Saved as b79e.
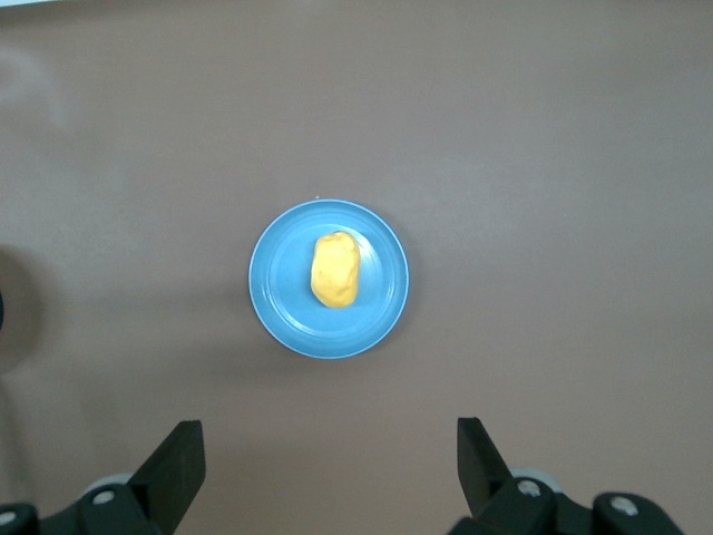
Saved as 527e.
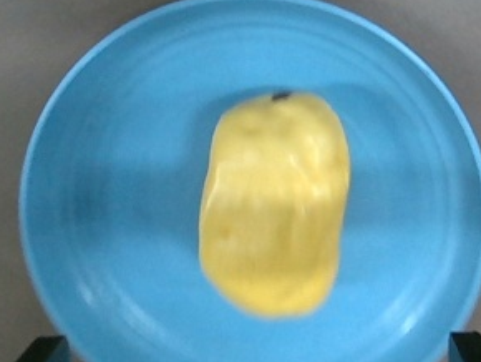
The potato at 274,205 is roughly 54 mm across.
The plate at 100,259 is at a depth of 288 mm.
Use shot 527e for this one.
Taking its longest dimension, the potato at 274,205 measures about 87 mm.
